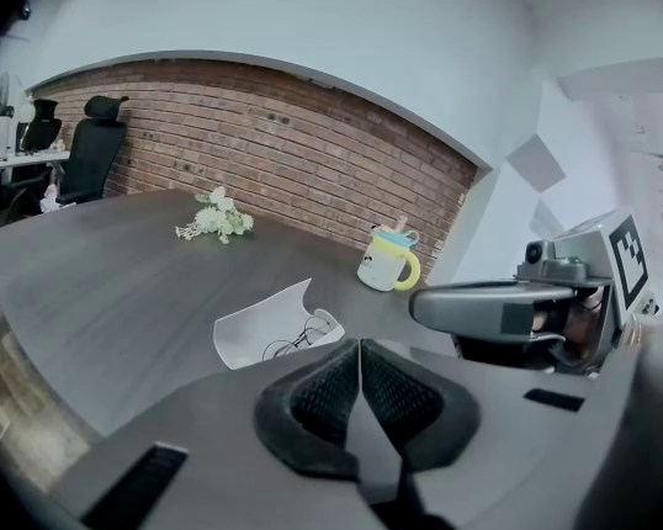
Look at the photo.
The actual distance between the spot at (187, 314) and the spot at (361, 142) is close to 91.5 cm.
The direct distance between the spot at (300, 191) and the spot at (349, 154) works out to 29.8 cm.
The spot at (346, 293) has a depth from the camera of 43.5 cm.
